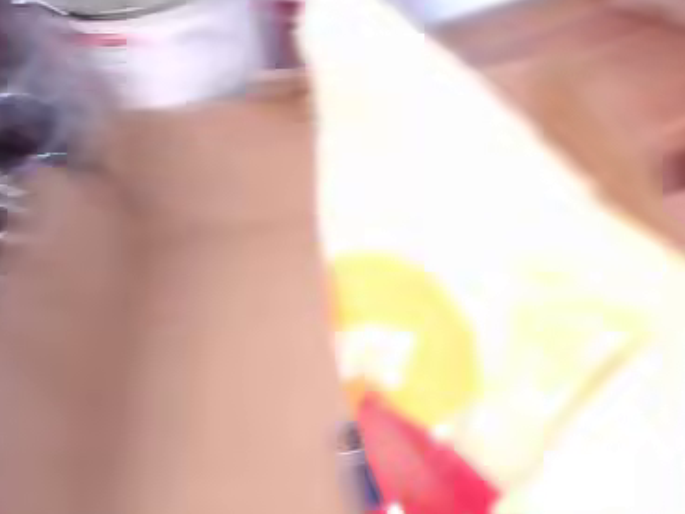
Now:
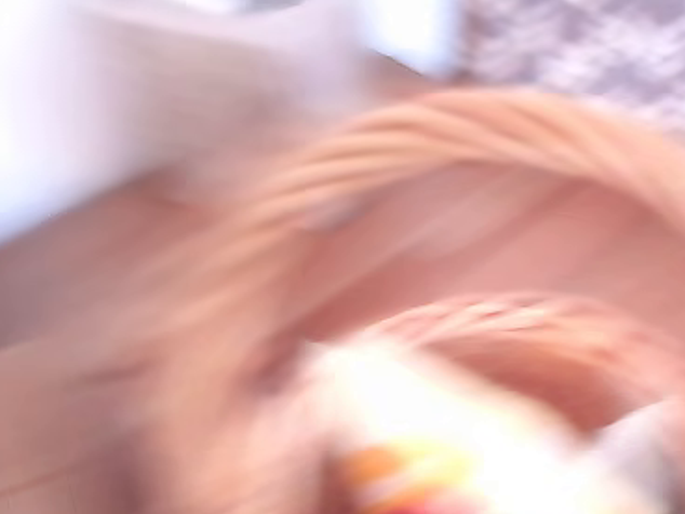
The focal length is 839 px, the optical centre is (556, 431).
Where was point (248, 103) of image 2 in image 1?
out of view
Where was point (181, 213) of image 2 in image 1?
[648, 23]
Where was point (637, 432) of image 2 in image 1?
out of view
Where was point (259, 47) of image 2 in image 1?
out of view
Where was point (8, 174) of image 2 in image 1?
out of view
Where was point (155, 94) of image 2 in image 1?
out of view
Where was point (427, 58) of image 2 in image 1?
out of view
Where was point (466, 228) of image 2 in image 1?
out of view
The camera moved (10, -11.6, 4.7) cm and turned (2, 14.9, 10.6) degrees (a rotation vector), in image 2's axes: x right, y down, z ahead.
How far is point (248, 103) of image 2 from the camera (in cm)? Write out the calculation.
Match in image 1: out of view, so can't triangulate
Estimated depth ≈ 48.0 cm
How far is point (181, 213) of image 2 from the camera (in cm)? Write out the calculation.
Match in image 1: (648, 23)
Lens distortion: small
Corrected for the turn = (648, 23) rotated by (-2, -14.9, -10.6) degrees = (355, 62)
Parallax in x = 355 - 181 = 174 px
Pixels from centre = 355 - 556 = -201 px
Depth = (focal length × move right - pixels from centre × move ahead) / parallax = (839 × 10 - (-201) × 4.7) / 174 = (8390 - (-944.7)) / 174 = 9334.7 / 174 = 53.6 cm
